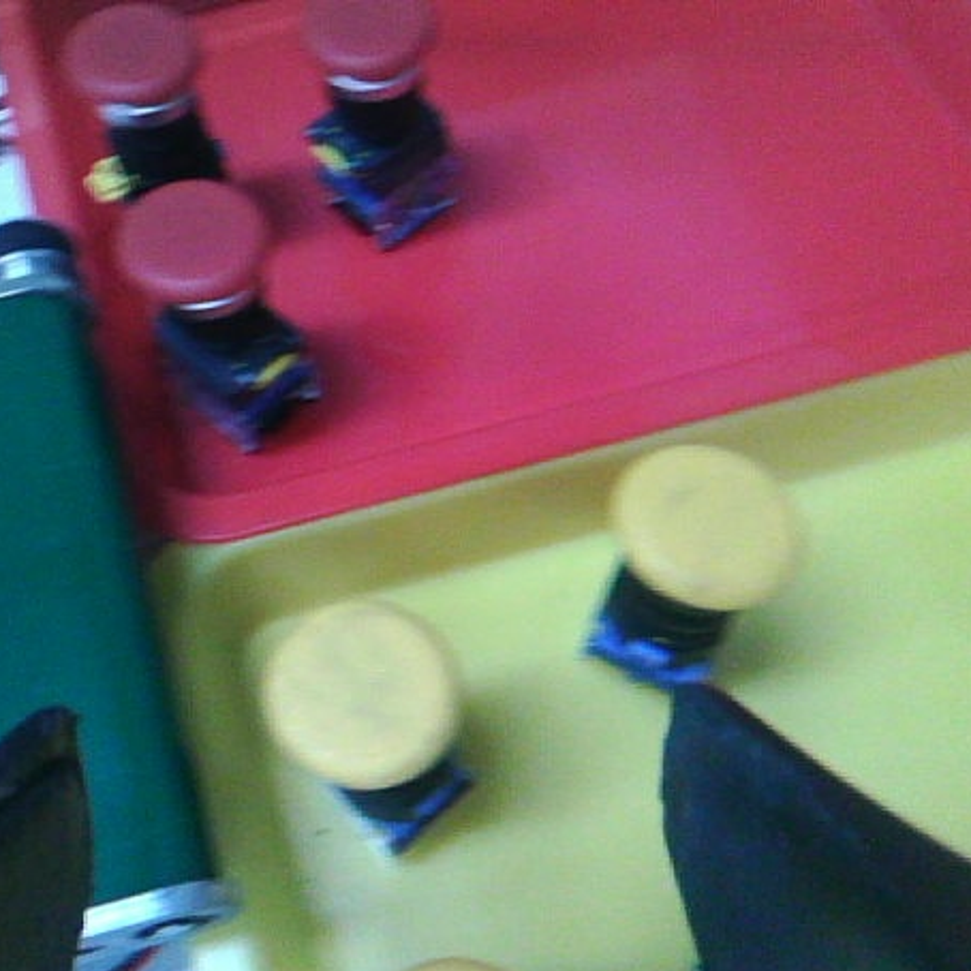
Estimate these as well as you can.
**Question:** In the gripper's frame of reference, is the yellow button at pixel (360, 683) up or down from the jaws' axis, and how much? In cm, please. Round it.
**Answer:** It's 4 cm down in the gripper's frame.

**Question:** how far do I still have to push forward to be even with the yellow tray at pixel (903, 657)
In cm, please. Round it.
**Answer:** Still 15 cm.

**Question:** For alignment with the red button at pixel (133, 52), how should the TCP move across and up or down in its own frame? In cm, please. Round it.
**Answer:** To center the red button at pixel (133, 52) on the tool axis, the gripper moves 7 cm left and 8 cm up.

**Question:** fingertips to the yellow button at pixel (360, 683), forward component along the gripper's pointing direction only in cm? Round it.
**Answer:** About 8 cm, forward only.

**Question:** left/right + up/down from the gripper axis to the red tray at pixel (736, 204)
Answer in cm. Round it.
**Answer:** The in-plane displacement from the gripper axis to the red tray at pixel (736, 204) amounts to 12 cm right and 4 cm up.

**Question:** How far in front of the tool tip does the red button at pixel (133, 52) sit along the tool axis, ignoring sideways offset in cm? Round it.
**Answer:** 22 cm forward.

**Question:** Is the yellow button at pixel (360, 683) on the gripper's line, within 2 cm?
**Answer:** No

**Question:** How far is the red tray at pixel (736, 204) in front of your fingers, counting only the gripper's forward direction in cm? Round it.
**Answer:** About 27 cm along the axis.

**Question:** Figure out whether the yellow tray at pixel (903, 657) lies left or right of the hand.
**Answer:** Looks like right.

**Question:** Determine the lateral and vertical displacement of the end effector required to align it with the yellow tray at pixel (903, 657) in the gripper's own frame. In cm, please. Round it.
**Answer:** Move the gripper 14 cm right and 7 cm down.

